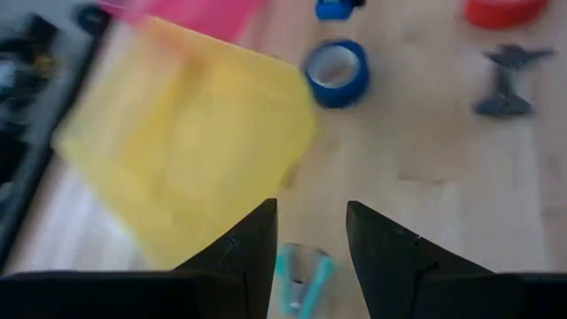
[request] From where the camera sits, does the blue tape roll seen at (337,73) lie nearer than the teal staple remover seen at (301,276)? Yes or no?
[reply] No.
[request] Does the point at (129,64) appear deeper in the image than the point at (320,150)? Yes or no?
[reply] Yes.
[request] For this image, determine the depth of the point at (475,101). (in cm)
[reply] 22.5 centimetres from the camera.
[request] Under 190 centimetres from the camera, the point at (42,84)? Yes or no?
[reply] No.
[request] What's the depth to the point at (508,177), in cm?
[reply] The depth is 19.9 centimetres.
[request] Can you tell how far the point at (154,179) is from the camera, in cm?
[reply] The camera is 33.7 centimetres from the point at (154,179).
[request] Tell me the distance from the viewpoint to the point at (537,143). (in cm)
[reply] Approximately 19.9 centimetres.
